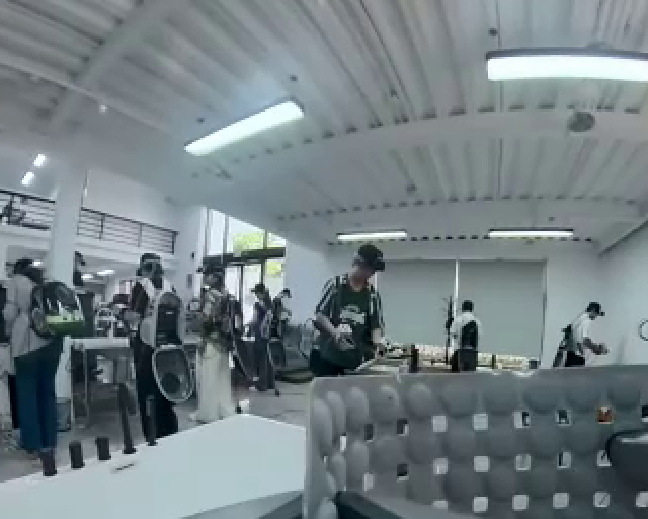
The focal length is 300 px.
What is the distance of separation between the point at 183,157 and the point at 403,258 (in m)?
3.745

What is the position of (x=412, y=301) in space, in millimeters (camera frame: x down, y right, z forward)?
(695, 1558, 5271)

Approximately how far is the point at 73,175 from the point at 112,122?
61.5cm

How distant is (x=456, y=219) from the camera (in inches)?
179.11

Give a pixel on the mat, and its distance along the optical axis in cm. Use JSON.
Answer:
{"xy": [495, 453], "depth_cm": 13.4}

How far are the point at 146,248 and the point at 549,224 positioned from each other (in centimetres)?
673.8

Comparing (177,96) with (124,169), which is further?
(124,169)

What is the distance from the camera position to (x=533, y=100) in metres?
2.145

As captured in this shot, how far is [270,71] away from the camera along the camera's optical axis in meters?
2.220

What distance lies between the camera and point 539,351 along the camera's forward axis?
4617 millimetres

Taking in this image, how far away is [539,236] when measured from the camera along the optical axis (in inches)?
162.05

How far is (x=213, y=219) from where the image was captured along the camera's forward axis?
17.622 feet

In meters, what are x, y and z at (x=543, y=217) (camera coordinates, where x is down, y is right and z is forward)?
(-0.745, 3.114, 3.955)

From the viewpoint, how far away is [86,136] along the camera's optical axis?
2647 millimetres

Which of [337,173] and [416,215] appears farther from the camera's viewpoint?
[416,215]

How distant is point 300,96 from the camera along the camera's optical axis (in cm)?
248.6

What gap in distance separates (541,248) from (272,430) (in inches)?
216.07

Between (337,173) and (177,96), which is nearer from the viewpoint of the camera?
(177,96)
